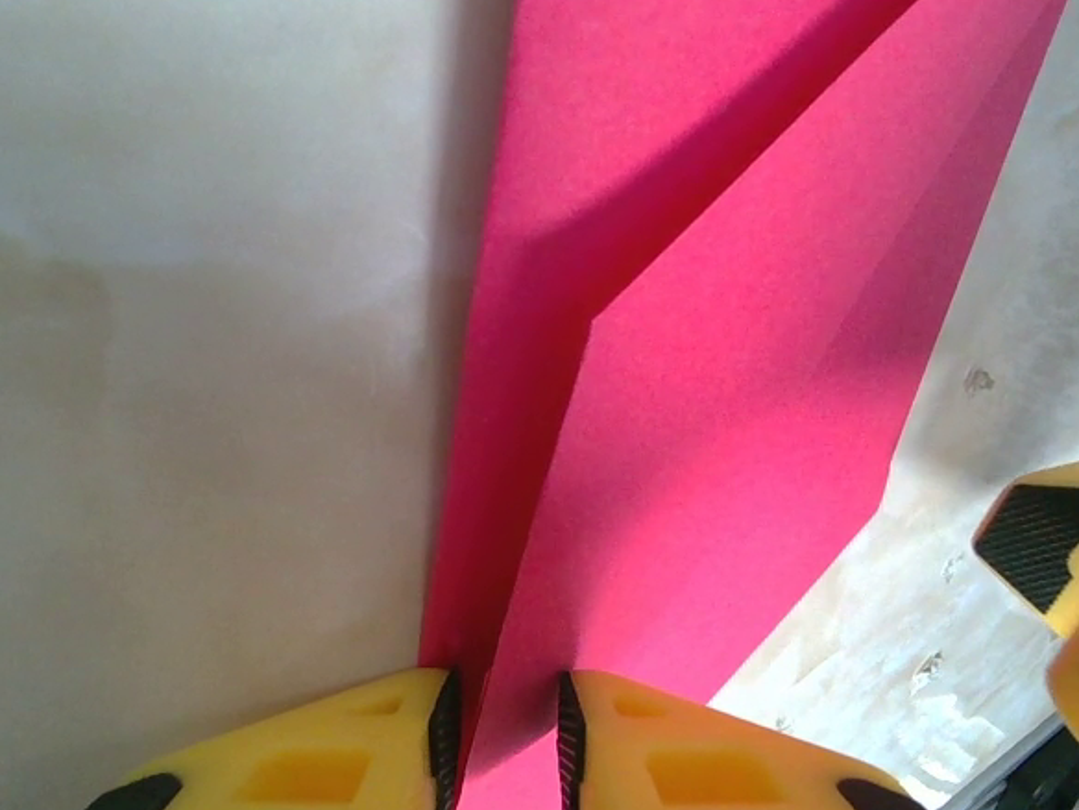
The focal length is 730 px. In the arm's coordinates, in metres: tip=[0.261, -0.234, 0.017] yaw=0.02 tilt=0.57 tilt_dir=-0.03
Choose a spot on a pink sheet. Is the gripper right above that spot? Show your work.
Pink sheet: at (745, 176)
Going straight down, the gripper lands at: (507, 702)
Offset right in the picture ≈ 0.029 m
Offset up in the picture ≈ 0.063 m
Picture right, in the arm's axes = (cos(yaw), sin(yaw)) = (cos(0.02), sin(0.02)) = (1.000, 0.020)
Picture up, in the arm's axes = (-sin(yaw), cos(yaw)) = (-0.020, 1.000)
Move = offset right × picture right + offset up × picture up = 0.029 × (1.000, 0.020) + 0.063 × (-0.020, 1.000) = (0.028, 0.064) m
Goal = tip + move = (0.261, -0.234) + (0.028, 0.064) = (0.289, -0.170) m
Distance to move = √(0.028² + 0.064²) = 0.070 m
Lined up (within 0.02 m)? 0.070 ≥ 0.02, so no
